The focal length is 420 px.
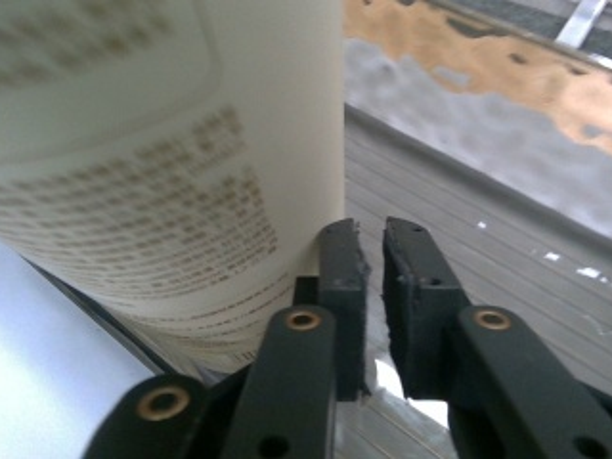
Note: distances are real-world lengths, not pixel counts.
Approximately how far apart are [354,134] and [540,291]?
116 millimetres

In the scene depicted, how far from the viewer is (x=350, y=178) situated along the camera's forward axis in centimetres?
20.6

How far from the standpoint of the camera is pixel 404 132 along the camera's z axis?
21.4cm

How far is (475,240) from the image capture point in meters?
0.184

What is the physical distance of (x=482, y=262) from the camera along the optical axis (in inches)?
7.03

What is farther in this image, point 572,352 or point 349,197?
point 349,197

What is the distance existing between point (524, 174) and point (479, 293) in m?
0.059

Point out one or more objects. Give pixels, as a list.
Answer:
- green bottle [121,173]

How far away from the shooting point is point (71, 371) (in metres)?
0.173

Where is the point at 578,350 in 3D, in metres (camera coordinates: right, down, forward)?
(0.109, 0.048, 0.157)

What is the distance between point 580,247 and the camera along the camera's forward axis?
0.177m

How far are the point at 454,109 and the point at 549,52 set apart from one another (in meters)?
0.050

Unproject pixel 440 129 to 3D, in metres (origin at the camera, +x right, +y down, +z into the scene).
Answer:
(0.065, -0.049, 0.196)

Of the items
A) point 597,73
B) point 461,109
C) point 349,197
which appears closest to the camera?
point 597,73

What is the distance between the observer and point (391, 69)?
188 millimetres

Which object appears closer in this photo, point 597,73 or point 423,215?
point 597,73

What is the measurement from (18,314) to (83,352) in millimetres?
38

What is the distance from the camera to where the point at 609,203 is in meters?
0.164
